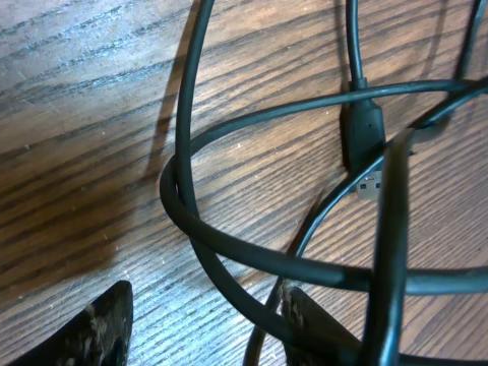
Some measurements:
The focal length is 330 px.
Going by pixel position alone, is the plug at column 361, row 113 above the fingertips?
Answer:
yes
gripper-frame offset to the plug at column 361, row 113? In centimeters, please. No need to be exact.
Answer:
6 centimetres to the right, 4 centimetres up, 6 centimetres forward
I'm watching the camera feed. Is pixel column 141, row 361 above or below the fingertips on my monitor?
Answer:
below
